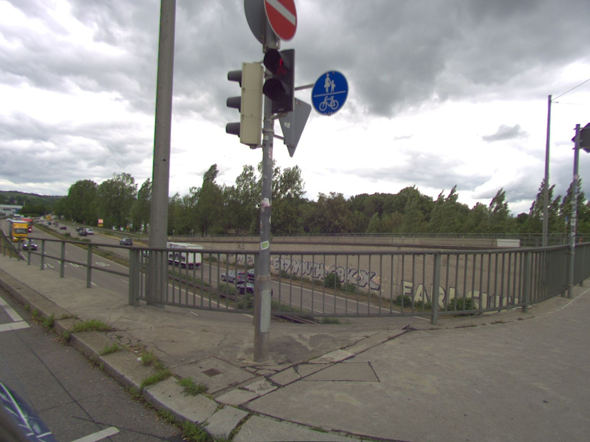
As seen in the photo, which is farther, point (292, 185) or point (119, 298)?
point (292, 185)

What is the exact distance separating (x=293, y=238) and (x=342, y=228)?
809 centimetres

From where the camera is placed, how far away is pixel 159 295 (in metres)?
35.4

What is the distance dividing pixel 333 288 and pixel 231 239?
3497cm

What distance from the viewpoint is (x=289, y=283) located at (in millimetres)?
46295

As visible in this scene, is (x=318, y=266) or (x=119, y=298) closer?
(x=119, y=298)

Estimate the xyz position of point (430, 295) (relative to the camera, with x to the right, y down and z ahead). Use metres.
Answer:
(13.00, 6.94, 34.91)

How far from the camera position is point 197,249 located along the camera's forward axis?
17.7 ft

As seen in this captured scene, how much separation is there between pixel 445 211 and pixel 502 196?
6.48 meters

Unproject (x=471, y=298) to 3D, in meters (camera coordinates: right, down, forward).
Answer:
(15.61, 6.65, 32.07)

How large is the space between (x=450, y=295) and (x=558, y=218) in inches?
590

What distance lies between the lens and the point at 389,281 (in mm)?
38218

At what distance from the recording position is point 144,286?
1571 inches

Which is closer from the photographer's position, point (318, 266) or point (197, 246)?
point (197, 246)

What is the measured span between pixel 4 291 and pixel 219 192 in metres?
72.1

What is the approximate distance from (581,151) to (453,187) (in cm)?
4184

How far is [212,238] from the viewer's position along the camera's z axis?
78.8 metres

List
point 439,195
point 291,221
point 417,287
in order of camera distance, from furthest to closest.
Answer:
point 291,221 > point 439,195 > point 417,287

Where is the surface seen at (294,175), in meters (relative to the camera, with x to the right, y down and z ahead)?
(-0.03, -9.51, 78.60)

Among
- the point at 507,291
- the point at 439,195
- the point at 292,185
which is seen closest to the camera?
the point at 507,291

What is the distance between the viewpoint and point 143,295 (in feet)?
115

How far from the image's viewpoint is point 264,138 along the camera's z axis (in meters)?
3.76

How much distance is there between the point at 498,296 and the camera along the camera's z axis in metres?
30.4
